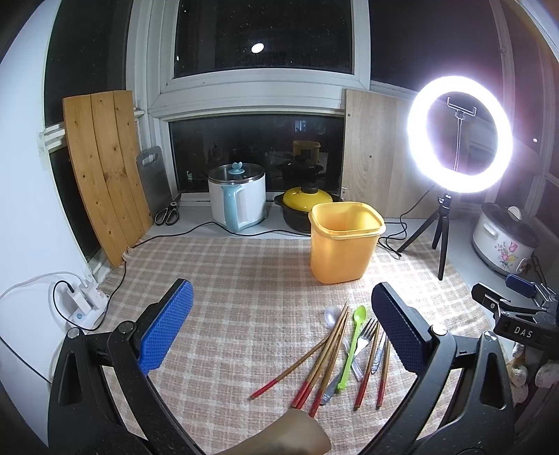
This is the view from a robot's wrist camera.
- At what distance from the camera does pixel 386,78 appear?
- 0.555 m
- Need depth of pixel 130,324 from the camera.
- 0.064 m
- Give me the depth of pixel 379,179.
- 0.645 m
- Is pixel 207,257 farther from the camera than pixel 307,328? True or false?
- true
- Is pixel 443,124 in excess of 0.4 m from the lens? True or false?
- true
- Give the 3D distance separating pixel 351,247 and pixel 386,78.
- 0.616 m
